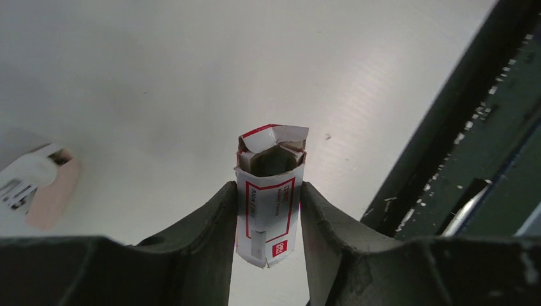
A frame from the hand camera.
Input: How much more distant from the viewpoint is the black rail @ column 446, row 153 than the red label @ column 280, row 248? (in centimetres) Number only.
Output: 9.8
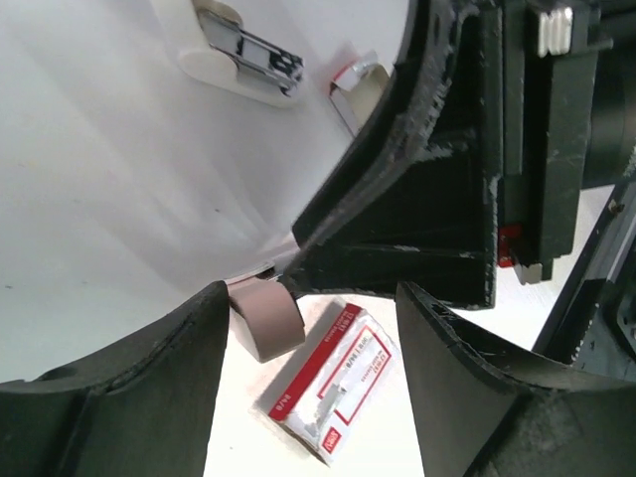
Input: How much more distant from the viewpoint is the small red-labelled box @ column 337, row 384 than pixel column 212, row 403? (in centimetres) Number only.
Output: 8.1
